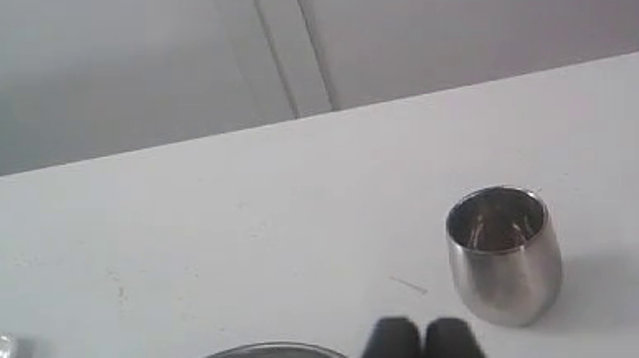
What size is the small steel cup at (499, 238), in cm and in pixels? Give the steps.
True size ≈ 9.5 cm
Endpoints: (487, 188), (521, 325)
Size in pixels = √((521 − 487)² + (325 − 188)²) = 141 px
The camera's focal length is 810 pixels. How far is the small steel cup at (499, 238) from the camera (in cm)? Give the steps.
Distance = focal length × true size / size in pixels = 810 × 9.5 / 141 = 54.6 cm
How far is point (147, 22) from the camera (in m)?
1.20
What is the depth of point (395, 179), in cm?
72.3
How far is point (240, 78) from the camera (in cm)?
125.6
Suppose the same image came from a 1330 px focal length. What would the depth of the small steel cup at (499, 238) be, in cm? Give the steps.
Distance = focal length × true size / size in pixels = 1330 × 9.5 / 141 = 89.6 cm
